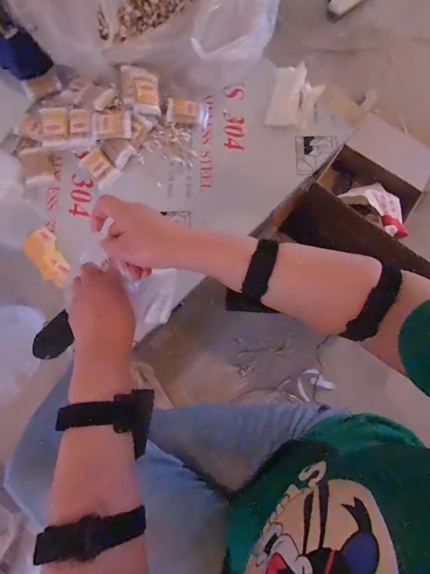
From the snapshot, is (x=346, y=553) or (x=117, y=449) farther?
(x=117, y=449)

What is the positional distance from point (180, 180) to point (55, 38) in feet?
1.18

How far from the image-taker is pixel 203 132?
0.69 meters

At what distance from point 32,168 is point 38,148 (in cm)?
4.2

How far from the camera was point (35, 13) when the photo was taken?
0.60 m

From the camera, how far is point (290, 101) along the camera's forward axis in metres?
0.69

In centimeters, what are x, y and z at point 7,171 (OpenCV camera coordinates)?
(-42.2, -23.4, 64.7)

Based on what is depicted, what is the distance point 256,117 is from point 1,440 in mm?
1212

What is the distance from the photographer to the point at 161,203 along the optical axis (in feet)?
2.20

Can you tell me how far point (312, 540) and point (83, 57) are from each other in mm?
837

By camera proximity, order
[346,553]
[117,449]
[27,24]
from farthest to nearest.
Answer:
[27,24]
[117,449]
[346,553]

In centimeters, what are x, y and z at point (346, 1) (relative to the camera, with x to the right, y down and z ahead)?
(53.3, -115.3, 128.7)

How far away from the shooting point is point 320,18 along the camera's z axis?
139.3 cm

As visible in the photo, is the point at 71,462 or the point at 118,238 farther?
the point at 118,238

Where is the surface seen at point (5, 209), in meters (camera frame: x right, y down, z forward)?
(-0.426, -0.158, 0.646)

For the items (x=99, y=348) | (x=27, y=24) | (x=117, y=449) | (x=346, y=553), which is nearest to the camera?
(x=346, y=553)

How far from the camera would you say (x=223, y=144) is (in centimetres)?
69.0

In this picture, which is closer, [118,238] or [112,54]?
[118,238]

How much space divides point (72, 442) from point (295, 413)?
1.067ft

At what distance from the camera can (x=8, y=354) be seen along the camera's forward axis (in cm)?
106.4

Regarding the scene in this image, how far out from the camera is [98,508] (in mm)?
264

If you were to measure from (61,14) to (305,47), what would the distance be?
51.58 inches

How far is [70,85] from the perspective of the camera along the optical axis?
2.215 ft
